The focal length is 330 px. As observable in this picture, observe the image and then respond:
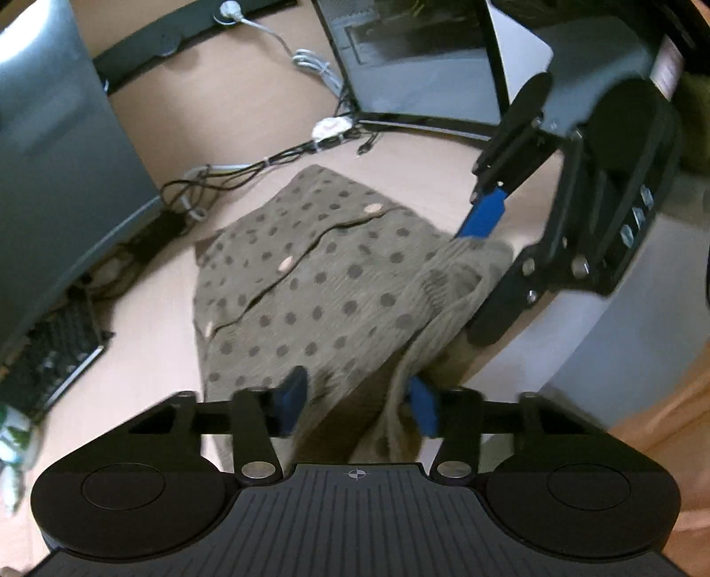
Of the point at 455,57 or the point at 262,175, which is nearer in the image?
the point at 455,57

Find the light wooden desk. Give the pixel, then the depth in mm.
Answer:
(249,116), 528 mm

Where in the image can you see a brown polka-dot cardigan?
(320,275)

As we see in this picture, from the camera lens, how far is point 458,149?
0.452 meters

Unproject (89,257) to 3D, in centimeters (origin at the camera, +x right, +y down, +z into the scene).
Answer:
(-36.3, -5.1, 33.0)

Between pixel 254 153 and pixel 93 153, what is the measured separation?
0.328m

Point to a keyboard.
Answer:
[53, 351]

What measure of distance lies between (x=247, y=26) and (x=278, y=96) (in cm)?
16.6

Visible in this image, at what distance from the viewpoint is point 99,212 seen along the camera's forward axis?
1.039 ft

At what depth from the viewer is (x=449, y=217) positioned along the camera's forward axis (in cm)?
33.7

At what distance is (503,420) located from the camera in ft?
0.276

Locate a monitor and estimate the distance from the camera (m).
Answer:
[422, 58], 0.379 m

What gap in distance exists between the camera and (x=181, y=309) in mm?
388

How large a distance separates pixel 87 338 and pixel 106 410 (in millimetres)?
123

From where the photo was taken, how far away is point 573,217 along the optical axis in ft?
0.429

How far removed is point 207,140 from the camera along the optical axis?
511 millimetres

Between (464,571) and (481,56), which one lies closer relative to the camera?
(464,571)

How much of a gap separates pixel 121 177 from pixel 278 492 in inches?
16.94

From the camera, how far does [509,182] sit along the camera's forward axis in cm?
22.0

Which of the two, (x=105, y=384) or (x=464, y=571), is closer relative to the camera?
(x=464, y=571)

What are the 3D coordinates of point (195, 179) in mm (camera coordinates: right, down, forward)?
(-305, -215, 529)

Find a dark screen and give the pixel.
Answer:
(58, 169)
